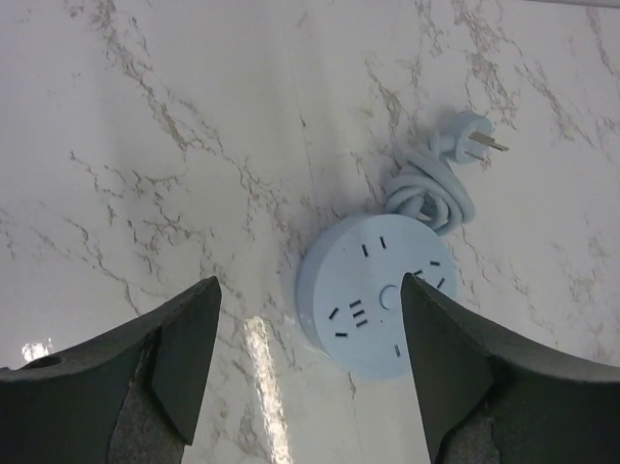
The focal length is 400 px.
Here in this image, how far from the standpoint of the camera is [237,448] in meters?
0.231

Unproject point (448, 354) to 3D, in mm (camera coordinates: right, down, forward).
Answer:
(34, 30, 96)

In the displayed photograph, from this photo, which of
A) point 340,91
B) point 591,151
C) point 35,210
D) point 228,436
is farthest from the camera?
point 591,151

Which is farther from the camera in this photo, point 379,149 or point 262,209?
point 379,149

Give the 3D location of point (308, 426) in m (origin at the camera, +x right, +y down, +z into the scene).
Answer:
(-0.001, 0.122, 0.249)

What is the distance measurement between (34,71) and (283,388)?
21.7cm

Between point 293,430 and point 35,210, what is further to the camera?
point 293,430

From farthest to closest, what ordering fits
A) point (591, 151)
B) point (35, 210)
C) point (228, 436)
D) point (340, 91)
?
1. point (591, 151)
2. point (340, 91)
3. point (228, 436)
4. point (35, 210)

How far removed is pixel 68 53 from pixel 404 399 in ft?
0.955

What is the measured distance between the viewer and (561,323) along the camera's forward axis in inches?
13.67

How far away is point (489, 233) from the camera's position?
31.6 cm

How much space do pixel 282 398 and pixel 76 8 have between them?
242mm

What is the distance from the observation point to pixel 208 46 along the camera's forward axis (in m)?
0.232

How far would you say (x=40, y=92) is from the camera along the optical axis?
19.8 centimetres

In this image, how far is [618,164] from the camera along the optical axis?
0.389m

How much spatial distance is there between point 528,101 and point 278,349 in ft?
0.958

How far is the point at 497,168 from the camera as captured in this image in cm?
32.2

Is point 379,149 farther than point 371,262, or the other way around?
point 379,149

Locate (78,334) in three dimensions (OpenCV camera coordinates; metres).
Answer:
(-0.117, 0.052, 0.201)

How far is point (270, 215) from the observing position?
9.59 inches

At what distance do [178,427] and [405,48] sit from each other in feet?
0.919

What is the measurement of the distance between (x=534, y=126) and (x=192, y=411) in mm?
351

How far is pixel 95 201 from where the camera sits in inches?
8.11
